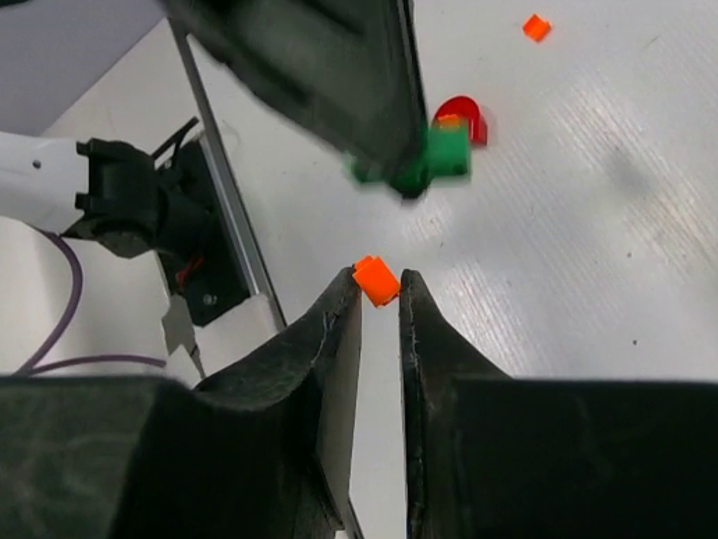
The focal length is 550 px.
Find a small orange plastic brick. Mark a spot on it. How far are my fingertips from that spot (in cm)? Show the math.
Where the fingertips would meet: pixel (381, 282), depth ≈ 14.9 cm
Small orange plastic brick: pixel (372, 276), depth ≈ 13.6 cm
Forward = object depth - fingertip depth = 13.6 - 14.9 = -1.3 cm
Right of the fingertips ≈ -0.2 cm
Down from the fingertips ≈ -0.3 cm
Total distance = sqrt(forward^2 + right^2 + down^2) = sqrt((-1.3)^2 + (-0.2)^2 + (-0.3)^2) = 1.3 cm
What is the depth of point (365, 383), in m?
0.448
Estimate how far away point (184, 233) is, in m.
0.525
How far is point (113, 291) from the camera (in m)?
0.625
